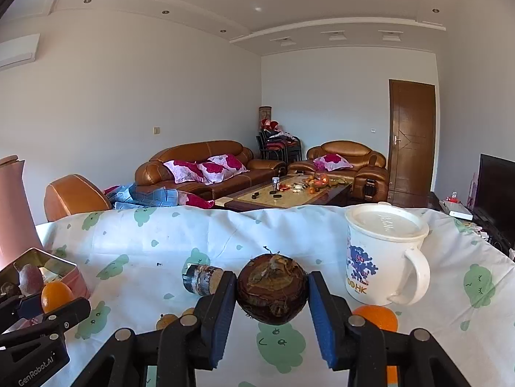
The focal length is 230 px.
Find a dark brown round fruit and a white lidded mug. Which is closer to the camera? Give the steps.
Dark brown round fruit: at (272, 294), depth ~ 10.6 cm
White lidded mug: at (381, 256), depth ~ 20.1 cm
Comparison: 10.6 < 20.1
Closer to the camera: dark brown round fruit
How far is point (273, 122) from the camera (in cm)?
408.3
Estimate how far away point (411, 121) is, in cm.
317.7
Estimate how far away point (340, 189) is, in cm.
206.4
